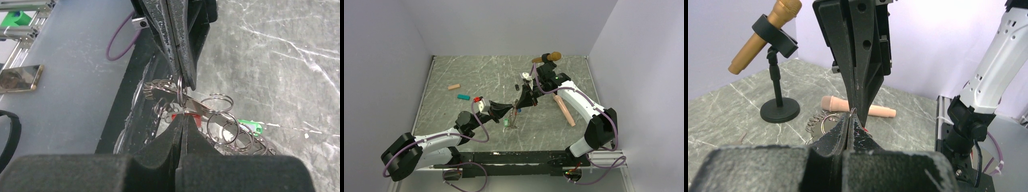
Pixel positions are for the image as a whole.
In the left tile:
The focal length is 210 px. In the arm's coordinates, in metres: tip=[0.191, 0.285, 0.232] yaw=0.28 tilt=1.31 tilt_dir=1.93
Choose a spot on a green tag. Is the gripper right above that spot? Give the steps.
Green tag: pixel (247, 124)
Spot straight below the gripper: (228, 160)
Offset right in the image ≈ 0.037 m
Offset up in the image ≈ 0.057 m
Image right, in the arm's axes = (cos(yaw), sin(yaw)) = (cos(0.28), sin(0.28)) = (0.961, 0.276)
Image up, in the arm's axes = (-sin(yaw), cos(yaw)) = (-0.276, 0.961)
Move = offset right · image right + offset up · image up = 0.037 · (0.961, 0.276) + 0.057 · (-0.276, 0.961) = (0.020, 0.065) m
Target = tip + move = (0.191, 0.285) + (0.020, 0.065) = (0.211, 0.350) m
Distance to move = √(0.020² + 0.065²) = 0.068 m
Lined up (within 0.02 m)? 0.068 ≥ 0.02, so no
